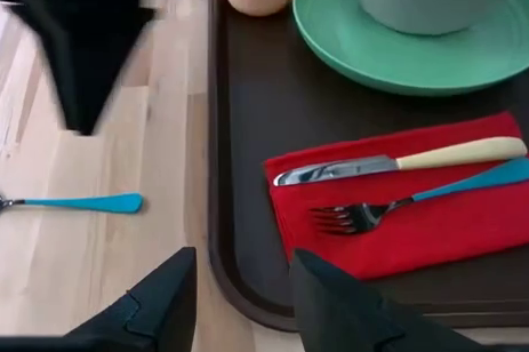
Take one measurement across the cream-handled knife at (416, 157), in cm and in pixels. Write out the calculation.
True size ≈ 20.8 cm
Opposite edges: (280, 174), (524, 145)
Size in pixels = sqrt((524 - 280)^2 + (174 - 145)^2) = 246 px
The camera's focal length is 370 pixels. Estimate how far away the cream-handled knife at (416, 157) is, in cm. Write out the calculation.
Distance = focal length * true size / size in pixels = 370 * 20.8 / 246 = 31.3 cm
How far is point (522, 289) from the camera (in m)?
0.267
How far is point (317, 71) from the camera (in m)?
0.391
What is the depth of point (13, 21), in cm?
49.4
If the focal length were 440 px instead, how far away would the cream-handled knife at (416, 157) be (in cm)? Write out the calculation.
Distance = focal length * true size / size in pixels = 440 * 20.8 / 246 = 37.2 cm
